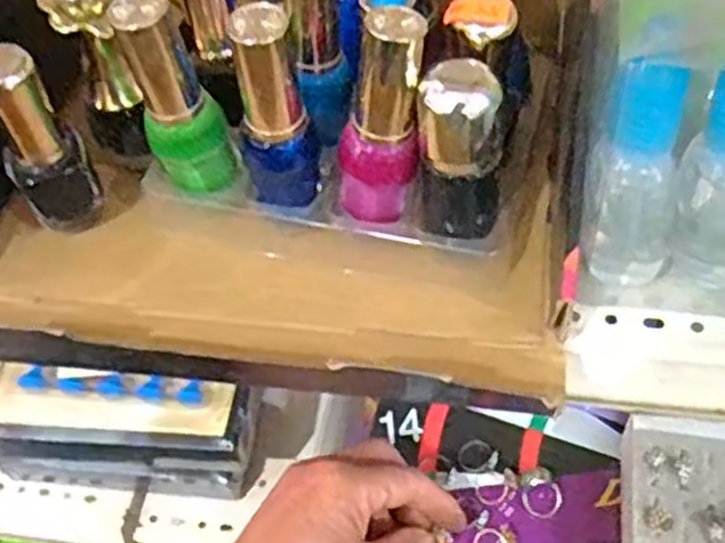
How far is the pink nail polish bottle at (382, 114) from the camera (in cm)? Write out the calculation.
Edges: (406, 7), (365, 221)
Actual span ≈ 7.4 cm
Span in the image = √((406 - 365)² + (221 - 7)²) = 218 px
Focal length ≈ 860 px
Distance from the camera = focal length × actual span / span in the image = 860 × 7.4 / 218 = 29.2 cm
